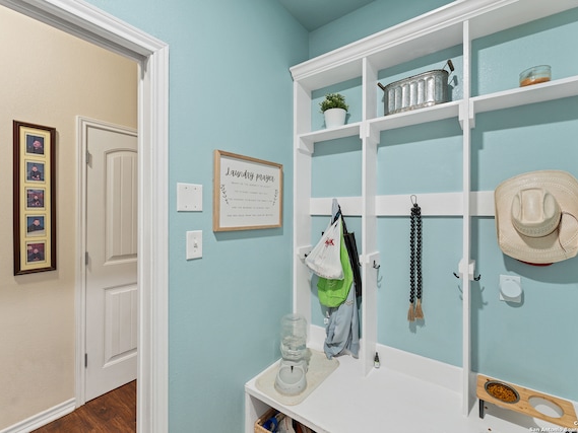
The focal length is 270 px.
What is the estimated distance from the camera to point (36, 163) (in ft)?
5.92

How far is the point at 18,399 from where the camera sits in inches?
68.9

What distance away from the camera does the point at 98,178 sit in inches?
82.7

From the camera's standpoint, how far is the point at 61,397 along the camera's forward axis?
1930mm

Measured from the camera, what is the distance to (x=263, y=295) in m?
1.60

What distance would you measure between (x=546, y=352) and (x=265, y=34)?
84.5 inches

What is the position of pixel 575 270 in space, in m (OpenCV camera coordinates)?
(1.22, 0.23, 1.14)

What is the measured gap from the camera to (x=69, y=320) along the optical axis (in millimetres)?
1972

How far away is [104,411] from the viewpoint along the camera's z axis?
1979 millimetres

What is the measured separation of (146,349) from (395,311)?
1.30 meters

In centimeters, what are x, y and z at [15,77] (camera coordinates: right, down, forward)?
(-170, -87, 171)

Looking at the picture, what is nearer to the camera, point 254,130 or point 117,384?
point 254,130

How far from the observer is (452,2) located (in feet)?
4.34

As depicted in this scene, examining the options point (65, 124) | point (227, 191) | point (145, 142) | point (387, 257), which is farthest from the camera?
point (65, 124)

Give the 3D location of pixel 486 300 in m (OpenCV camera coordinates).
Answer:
(0.98, 0.42, 1.34)

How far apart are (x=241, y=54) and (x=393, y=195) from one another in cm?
115

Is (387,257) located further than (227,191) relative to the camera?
Yes

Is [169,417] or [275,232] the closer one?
[169,417]

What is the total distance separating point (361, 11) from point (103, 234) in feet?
8.00

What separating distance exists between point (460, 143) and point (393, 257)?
0.71 meters

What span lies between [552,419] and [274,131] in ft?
6.00

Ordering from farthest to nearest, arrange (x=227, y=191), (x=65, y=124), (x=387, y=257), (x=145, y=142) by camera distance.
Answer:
(x=65, y=124) → (x=387, y=257) → (x=227, y=191) → (x=145, y=142)

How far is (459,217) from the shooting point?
1394 millimetres
